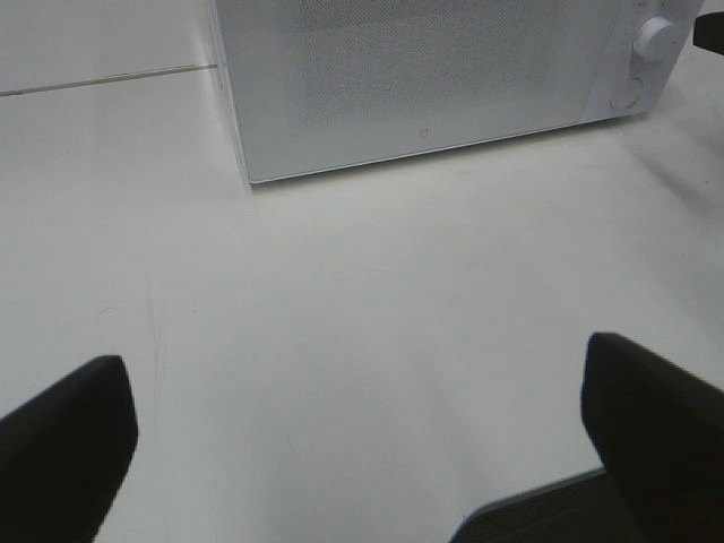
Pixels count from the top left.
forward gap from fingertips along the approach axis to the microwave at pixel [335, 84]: 0.37 meters.
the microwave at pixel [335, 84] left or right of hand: Left.
